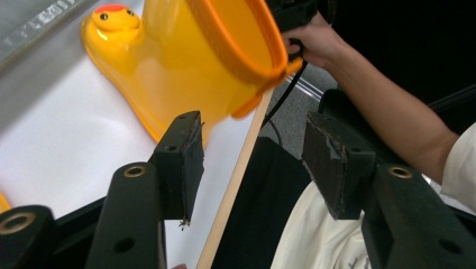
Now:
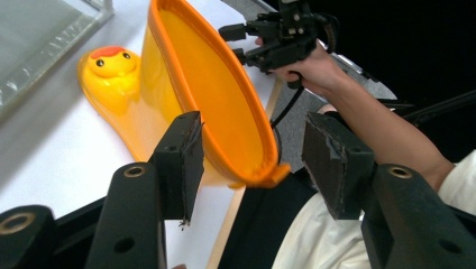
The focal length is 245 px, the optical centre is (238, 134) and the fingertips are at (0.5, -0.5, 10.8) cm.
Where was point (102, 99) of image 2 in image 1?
[105, 54]
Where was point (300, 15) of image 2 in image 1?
out of view
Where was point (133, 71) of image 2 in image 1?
[136, 28]
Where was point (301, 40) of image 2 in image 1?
[302, 3]
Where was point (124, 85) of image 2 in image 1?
[127, 40]
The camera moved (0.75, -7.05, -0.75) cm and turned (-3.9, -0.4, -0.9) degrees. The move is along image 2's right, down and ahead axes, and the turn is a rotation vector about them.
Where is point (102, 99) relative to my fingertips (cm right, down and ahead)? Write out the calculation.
Match in image 1: (105, 54)
Lens distortion: small
With the camera's turn undone = (105, 54) rotated by (3.9, 0.4, 0.9) degrees = (105, 33)
Shift in y = 33 - 99 = -66 px
Pixels from centre = 33 - 134 = -101 px
Depth = (focal length · move down - pixels from centre · move ahead) / shift = (245 · (-7.05) - (-101) · (-0.75)) / (-66) = (-1727.25 - 75.75) / (-66) = -1803 / (-66) = 27.3 cm
Right of the camera = (x - centre x) · depth / focal length = (102 - 238) · 27.3 / 245 = -15.2 cm
Down from the camera = (y - centre y) · depth / focal length = (99 - 134) · 27.3 / 245 = -3.9 cm
Offset = (right, down, depth) - fingertips = (-15.2, -3.9, 27.3) - (0.5, -0.5, 10.8) = (-15.7, -3.4, 16.5) cm
Between the fingers? no
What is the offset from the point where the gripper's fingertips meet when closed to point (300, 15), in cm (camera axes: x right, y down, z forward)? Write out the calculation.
Match in image 1: out of view, so can't triangulate
Depth by eye ≈ 30.4 cm
Right of the camera ≈ 7.8 cm
Down from the camera ≈ -15.0 cm
Offset = (right, down, depth) - fingertips = (7.8, -15.0, 30.4) - (0.5, -0.5, 10.8) = (7.3, -14.5, 19.6) cm
Between the fingers? no
